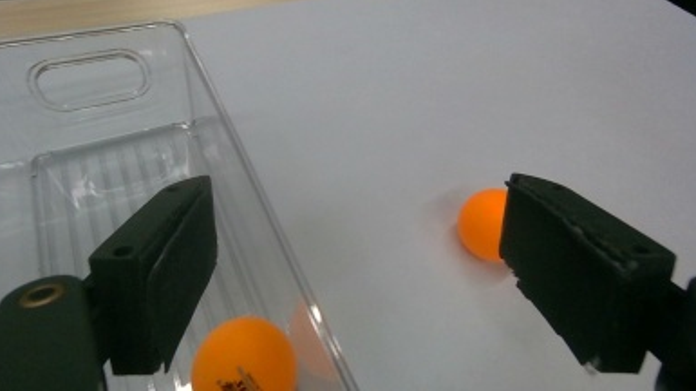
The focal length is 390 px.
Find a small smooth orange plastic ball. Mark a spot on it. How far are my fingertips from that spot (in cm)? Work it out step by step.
Where the fingertips would meet: at (353, 200), depth ~ 11.4 cm
Small smooth orange plastic ball: at (481, 216), depth ~ 20.7 cm
Ahead = object depth - fingertip depth = 20.7 - 11.4 = 9.3 cm
Right of the fingertips ~ 7.6 cm
Down from the fingertips ~ 1.5 cm
Straight-line distance = sqrt(ahead**2 + right**2 + down**2) = sqrt(9.3**2 + 7.6**2 + 1.5**2) = 12.1 cm
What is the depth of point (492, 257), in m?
0.211
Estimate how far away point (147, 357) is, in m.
0.067
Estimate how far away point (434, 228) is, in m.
0.234
